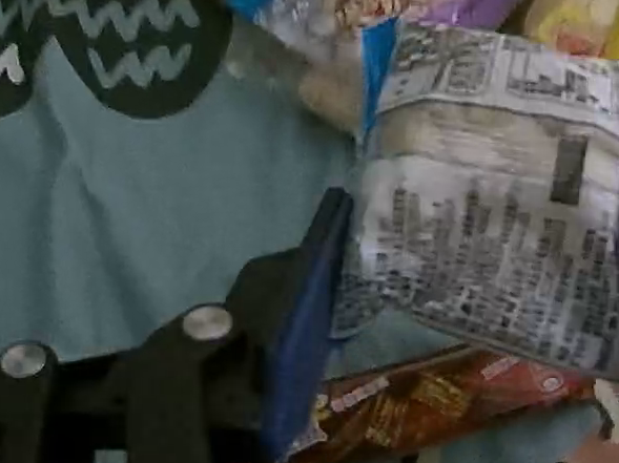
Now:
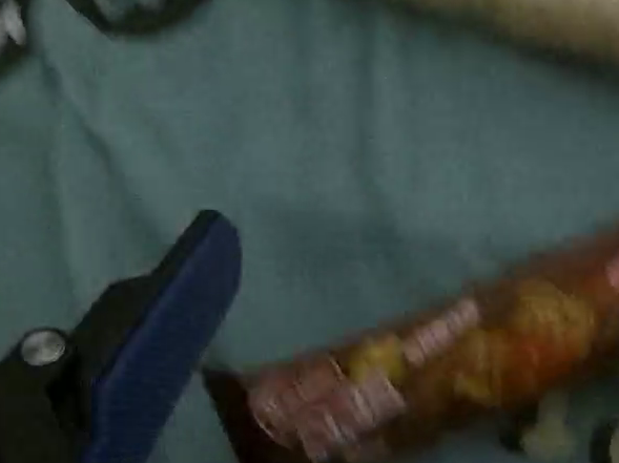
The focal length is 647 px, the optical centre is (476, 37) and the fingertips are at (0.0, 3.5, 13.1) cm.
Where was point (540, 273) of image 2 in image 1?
[435, 364]
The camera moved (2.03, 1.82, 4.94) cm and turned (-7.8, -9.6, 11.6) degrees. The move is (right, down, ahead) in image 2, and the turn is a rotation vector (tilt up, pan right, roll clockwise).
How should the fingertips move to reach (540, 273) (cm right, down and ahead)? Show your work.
Match in image 1: (435, 364)
Lens distortion: noticeable, but triangulation still works here
Corrected for the turn = (435, 364) rotated by (7.8, 9.6, -11.6) degrees = (598, 254)
Parallax in x = 598 − 540 = 58 px
Pixels from centre = 598 − 476 = 122 px
Depth = (focal length × move right − pixels from centre × move ahead) ÷ parallax = (647 × 2.03 − 122 × 4.94) ÷ 58 = (1313.41 − 602.68) ÷ 58 = 710.73 ÷ 58 = 12.3 cm
Right of the camera ≈ 1.3 cm
Down from the camera ≈ 4.7 cm
Offset = (right, down, depth) − fingertips = (1.3, 4.7, 12.3) − (0.0, 3.5, 13.1) = (1.3, 1.2, -0.8) cm
Would closing now pinch that exact spot? yes
